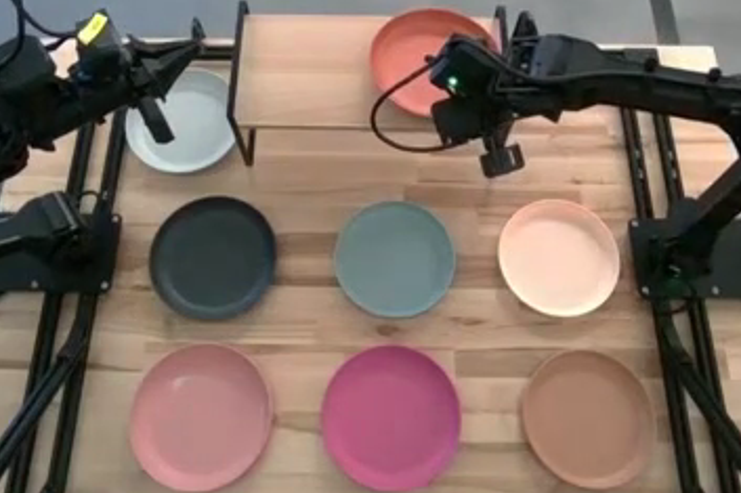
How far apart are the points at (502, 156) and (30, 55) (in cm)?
56.3
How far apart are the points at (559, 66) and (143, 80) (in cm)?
45.6
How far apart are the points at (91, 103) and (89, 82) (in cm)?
2.3
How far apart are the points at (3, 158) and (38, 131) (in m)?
0.048
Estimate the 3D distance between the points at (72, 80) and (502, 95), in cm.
47.8
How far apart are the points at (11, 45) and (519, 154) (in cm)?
60.6
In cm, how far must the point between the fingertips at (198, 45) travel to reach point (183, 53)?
2.5
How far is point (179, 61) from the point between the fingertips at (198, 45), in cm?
3.3
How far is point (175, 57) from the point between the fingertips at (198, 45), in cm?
3.6
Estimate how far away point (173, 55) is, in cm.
78.3
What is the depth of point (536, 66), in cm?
71.0
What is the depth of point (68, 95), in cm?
73.8
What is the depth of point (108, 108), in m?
0.761
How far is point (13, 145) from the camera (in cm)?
70.5
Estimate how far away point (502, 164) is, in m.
0.870
